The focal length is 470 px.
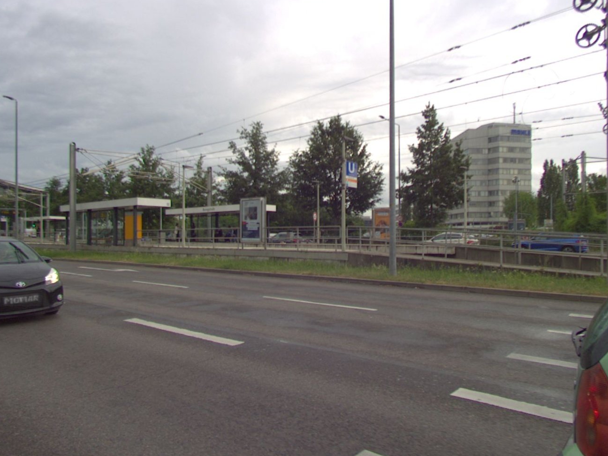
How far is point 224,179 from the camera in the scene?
54.3 m

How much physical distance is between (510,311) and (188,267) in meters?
13.5

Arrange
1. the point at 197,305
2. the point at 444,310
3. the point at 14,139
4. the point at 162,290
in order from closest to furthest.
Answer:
1. the point at 444,310
2. the point at 197,305
3. the point at 162,290
4. the point at 14,139

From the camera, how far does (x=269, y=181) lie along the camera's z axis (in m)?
53.9

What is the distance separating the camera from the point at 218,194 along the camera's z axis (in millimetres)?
61078

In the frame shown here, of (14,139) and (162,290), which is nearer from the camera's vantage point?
(162,290)

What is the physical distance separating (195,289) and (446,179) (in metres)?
30.2

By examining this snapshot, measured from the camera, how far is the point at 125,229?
89.9 feet

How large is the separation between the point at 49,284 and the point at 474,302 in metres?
8.06

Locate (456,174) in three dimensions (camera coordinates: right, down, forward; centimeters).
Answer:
(1265, -430, 3877)

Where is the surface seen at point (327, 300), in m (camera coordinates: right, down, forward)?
(0.51, 1.53, 10.20)

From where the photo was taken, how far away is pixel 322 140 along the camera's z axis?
4731cm

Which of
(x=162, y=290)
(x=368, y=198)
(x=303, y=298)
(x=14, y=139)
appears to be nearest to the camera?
(x=303, y=298)

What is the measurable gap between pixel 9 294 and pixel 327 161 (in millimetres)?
37361

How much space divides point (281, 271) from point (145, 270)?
7.16m

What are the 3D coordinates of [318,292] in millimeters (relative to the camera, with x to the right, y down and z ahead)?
(357, 1545, 11422)

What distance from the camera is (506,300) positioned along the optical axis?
32.0ft

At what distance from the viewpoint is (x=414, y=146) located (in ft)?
136

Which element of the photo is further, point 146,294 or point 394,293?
point 146,294

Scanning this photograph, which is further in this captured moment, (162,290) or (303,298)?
(162,290)

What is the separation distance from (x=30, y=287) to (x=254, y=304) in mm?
4098

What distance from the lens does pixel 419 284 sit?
1190 cm

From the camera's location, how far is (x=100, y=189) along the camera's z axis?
2952 inches
